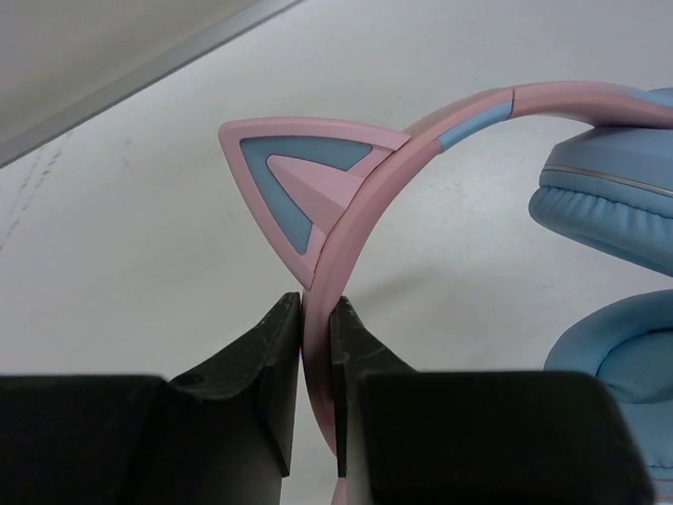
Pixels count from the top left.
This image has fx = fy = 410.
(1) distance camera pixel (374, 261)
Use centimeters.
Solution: 40 cm
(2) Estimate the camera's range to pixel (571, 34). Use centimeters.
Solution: 39 cm
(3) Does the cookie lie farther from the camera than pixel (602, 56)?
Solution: I don't see a cookie.
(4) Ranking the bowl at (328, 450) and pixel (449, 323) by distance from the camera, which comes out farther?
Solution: I can't see the bowl here.
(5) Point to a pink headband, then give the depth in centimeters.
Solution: (421, 147), 13 cm
